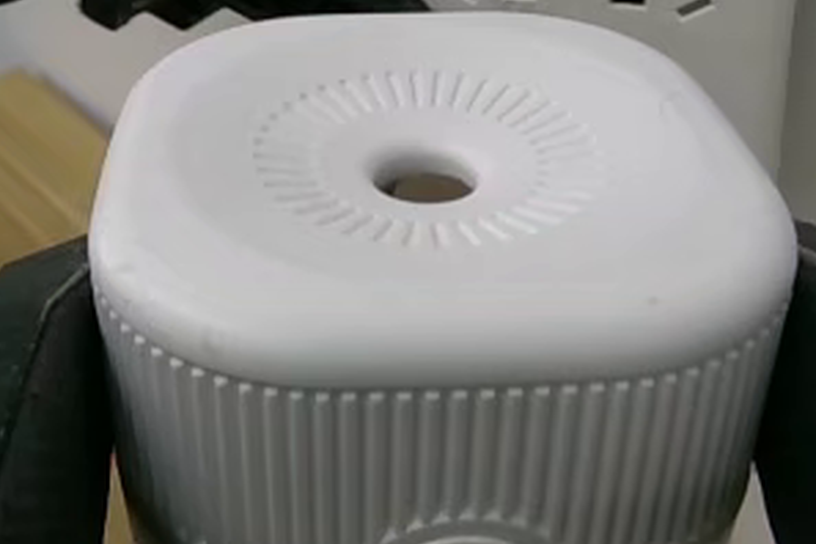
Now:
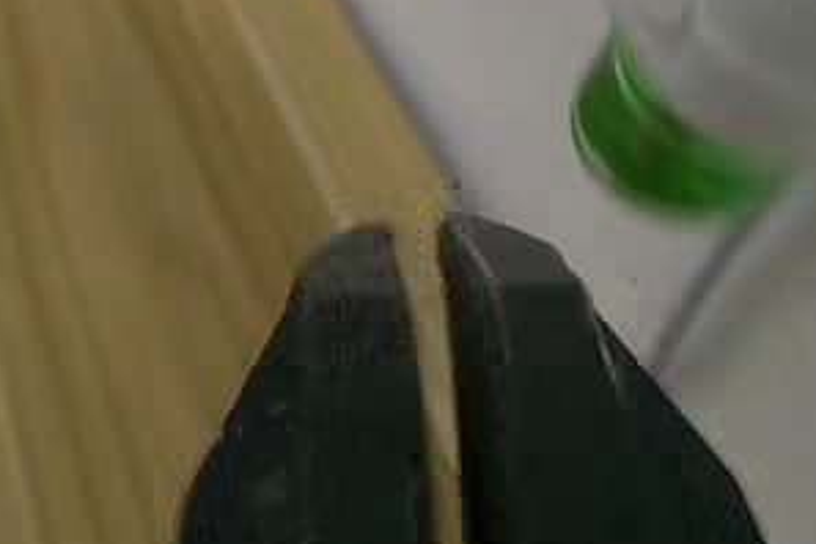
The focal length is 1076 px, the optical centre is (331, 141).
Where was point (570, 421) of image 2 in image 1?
on the gripper
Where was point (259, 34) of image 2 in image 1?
hidden
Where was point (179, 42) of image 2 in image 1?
hidden
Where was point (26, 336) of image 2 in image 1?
out of view
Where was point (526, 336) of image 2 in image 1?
on the gripper
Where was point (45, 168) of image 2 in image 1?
out of view
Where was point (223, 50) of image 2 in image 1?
hidden
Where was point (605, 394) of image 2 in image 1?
on the gripper
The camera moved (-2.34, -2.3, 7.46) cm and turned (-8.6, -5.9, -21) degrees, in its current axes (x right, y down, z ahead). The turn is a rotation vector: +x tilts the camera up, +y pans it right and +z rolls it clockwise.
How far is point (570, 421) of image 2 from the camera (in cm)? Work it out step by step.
Match in image 1: it moves with the camera, so can't triangulate
Depth by eye: about 6.8 cm
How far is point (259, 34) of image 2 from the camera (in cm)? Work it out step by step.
Match in image 1: hidden, so can't triangulate
Depth by eye: about 51.6 cm
